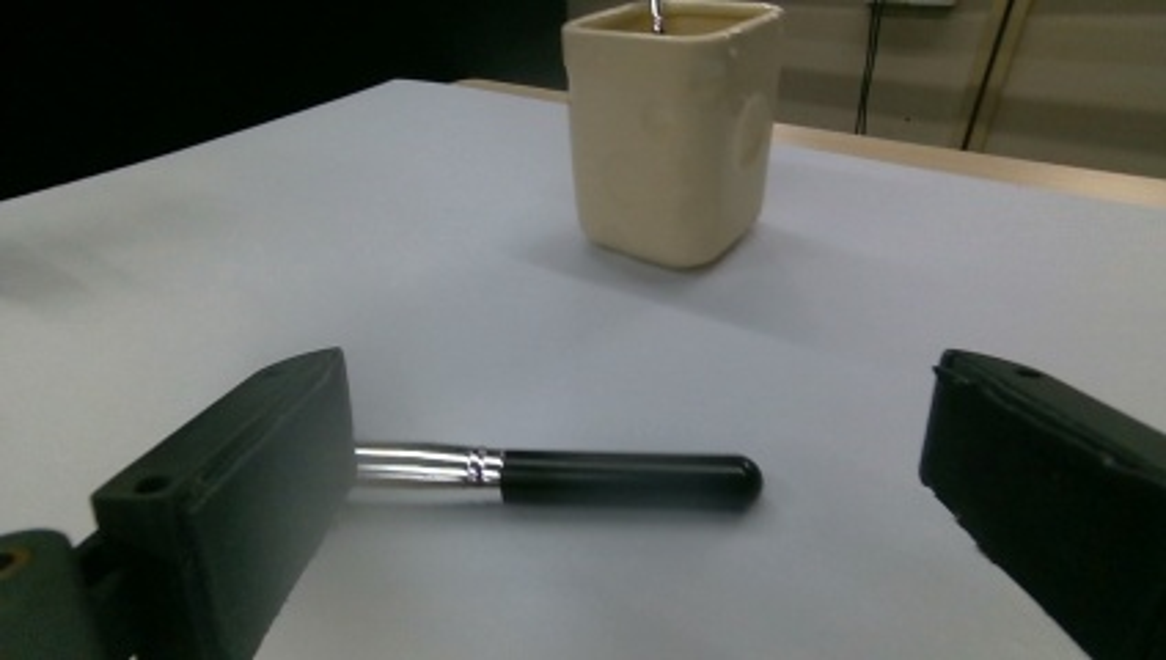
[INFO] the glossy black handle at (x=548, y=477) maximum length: 8 cm
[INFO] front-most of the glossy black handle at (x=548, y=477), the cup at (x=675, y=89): the glossy black handle
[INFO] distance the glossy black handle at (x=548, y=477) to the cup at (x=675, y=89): 16 cm
